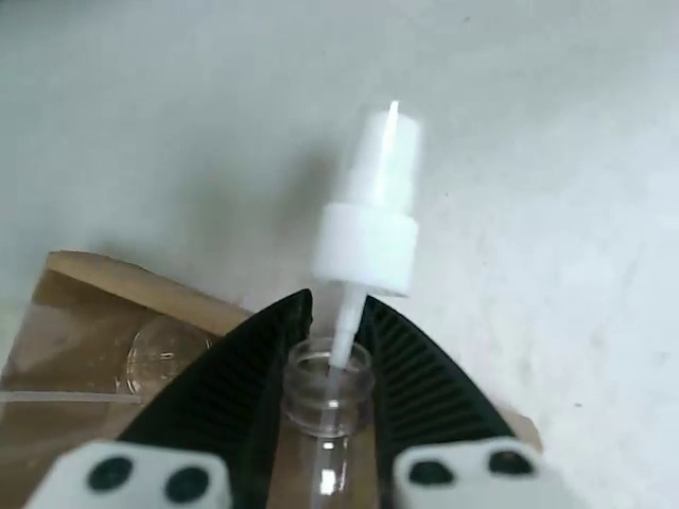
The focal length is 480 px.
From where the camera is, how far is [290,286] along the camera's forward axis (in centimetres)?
18.7

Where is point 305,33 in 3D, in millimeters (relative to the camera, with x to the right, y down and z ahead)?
(-20, -97, 211)

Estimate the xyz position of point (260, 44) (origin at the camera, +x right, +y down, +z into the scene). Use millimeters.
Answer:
(-40, -96, 217)

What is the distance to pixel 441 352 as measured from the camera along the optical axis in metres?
0.112

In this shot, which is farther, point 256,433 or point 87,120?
point 87,120

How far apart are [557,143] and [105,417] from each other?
0.654 ft

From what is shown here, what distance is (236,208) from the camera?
20.2cm

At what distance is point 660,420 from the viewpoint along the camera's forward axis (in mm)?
141

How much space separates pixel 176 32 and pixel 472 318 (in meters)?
0.196

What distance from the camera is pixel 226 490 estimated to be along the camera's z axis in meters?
0.074

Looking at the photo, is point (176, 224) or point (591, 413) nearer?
point (591, 413)

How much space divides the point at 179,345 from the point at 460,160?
130mm

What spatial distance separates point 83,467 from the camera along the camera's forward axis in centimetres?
7.4

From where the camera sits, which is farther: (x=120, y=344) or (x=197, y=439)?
(x=120, y=344)

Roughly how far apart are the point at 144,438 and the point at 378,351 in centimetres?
5.4

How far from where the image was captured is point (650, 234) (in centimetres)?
15.2

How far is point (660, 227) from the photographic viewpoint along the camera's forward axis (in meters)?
0.152

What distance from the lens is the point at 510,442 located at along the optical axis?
0.269 feet

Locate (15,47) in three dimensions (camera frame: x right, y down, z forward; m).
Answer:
(-0.193, -0.120, 0.274)

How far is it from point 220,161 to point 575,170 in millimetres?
142

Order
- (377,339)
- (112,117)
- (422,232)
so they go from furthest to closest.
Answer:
(112,117) > (422,232) > (377,339)

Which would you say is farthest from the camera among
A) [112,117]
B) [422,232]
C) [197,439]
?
[112,117]

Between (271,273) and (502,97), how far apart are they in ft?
0.362
